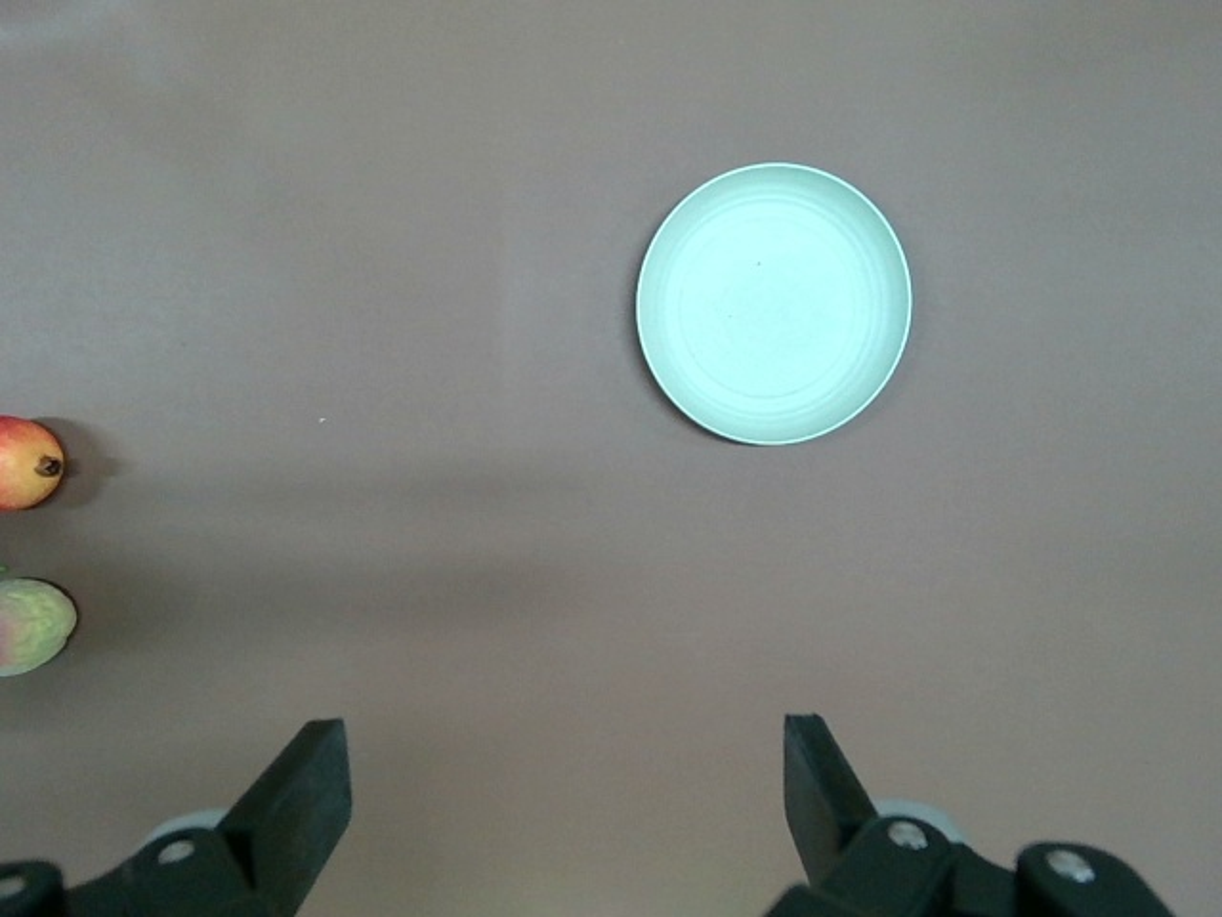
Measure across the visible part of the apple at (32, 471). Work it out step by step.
Actual size: about 6.7 cm
Edges: (32, 421), (32, 505)
Apparent size = 505 - 421 = 84 px
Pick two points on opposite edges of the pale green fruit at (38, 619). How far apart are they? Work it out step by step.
Actual size: about 6.9 cm
Edges: (38, 581), (38, 665)
Apparent size = 665 - 581 = 84 px
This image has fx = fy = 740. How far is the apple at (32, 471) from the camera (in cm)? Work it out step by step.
Depth = focal length * actual size / apparent size = 740 * 6.7 / 84 = 59.0 cm
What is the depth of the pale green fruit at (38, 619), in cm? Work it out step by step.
Depth = focal length * actual size / apparent size = 740 * 6.9 / 84 = 60.8 cm
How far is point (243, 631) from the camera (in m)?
0.65
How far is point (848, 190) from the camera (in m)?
0.60
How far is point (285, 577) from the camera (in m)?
0.64
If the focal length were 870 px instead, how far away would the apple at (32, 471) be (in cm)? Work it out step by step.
Depth = focal length * actual size / apparent size = 870 * 6.7 / 84 = 69.4 cm
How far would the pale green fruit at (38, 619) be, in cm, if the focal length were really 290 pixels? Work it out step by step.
Depth = focal length * actual size / apparent size = 290 * 6.9 / 84 = 23.8 cm
